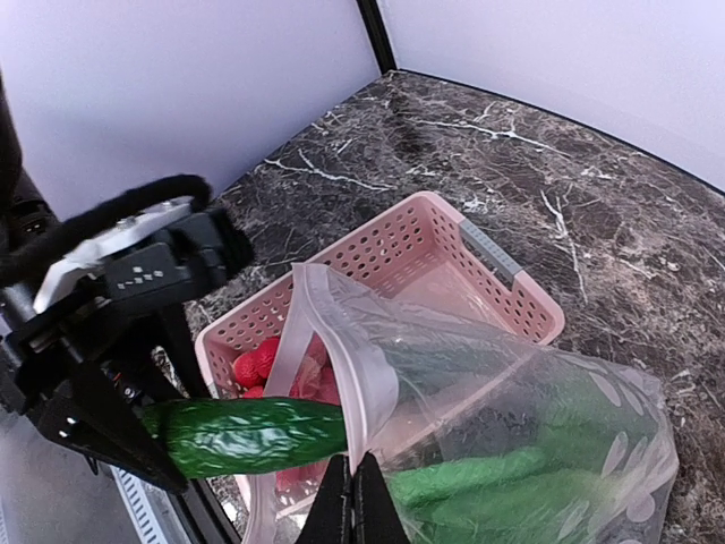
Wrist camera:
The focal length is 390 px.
The spot at pixel (79,281) or the spot at pixel (651,187): which one is nearer the camera?
(1) the spot at pixel (651,187) (2) the spot at pixel (79,281)
2

How far back from the lens is the spot at pixel (679,247)?
(1) 20.9 centimetres (2) 92.7 centimetres (3) 56.4 centimetres (4) 34.3 centimetres
4

whats closer to the camera the spot at pixel (43,397) or the spot at pixel (682,189)
(1) the spot at pixel (43,397) (2) the spot at pixel (682,189)
1

Give me the range from the camera to the spot at pixel (203,306).
(1) 52.1 centimetres (2) 34.8 centimetres (3) 23.2 centimetres (4) 78.1 centimetres
1

distance camera the spot at pixel (435,150)
(1) 251.2 centimetres (2) 118.6 centimetres (3) 56.0 centimetres
3

How far is it from the spot at pixel (435,150) over to the spot at pixel (679,247)?
(1) 69.1 centimetres (2) 37.2 centimetres (3) 239.1 centimetres (4) 128.5 centimetres
2

